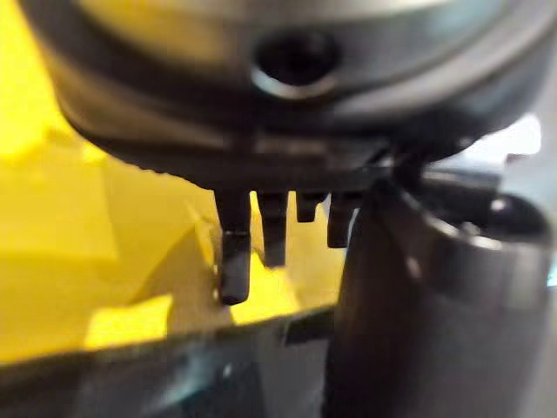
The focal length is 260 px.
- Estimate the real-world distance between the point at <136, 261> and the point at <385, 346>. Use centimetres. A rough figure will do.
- ~10 centimetres
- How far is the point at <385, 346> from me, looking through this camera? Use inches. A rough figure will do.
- About 2 inches.
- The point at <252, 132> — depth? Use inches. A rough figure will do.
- Its depth is about 2 inches.
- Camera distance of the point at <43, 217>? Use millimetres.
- About 86 millimetres.
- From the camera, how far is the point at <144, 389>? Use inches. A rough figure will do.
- That's 4 inches.
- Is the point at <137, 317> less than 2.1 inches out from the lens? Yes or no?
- no
